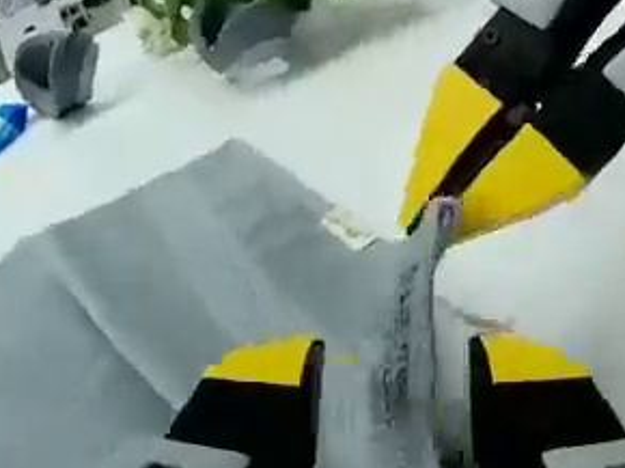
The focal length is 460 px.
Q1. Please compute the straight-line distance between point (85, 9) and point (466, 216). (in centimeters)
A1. 427.7

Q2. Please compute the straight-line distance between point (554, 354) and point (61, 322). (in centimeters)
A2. 27.1

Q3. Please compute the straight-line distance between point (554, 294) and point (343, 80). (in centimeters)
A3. 31.8

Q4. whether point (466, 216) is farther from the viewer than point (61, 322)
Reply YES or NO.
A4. NO

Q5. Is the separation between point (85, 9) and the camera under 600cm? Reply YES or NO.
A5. YES

